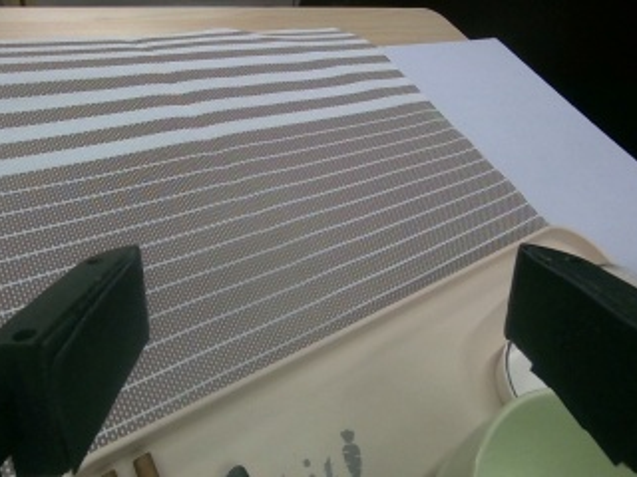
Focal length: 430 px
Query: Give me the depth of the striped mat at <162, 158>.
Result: 25.0 cm
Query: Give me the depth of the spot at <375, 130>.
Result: 34.5 cm
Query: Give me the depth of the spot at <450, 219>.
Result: 31.4 cm
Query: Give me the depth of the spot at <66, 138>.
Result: 23.3 cm
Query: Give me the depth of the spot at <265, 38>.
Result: 38.1 cm
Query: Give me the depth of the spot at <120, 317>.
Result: 7.8 cm
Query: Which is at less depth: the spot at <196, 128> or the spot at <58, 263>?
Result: The spot at <58, 263>
